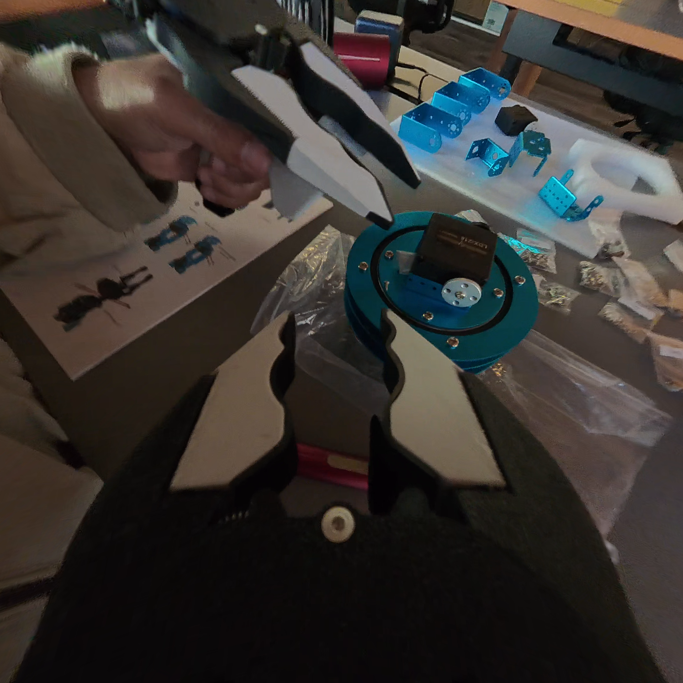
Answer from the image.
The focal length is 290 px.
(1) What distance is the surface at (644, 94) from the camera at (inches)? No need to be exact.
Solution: 32
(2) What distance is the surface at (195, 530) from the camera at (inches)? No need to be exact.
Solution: 2
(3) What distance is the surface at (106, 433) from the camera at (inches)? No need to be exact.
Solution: 8
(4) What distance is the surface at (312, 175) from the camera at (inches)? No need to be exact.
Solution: 6
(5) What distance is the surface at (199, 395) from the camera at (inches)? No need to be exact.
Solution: 3
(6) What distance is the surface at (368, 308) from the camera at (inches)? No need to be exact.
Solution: 7
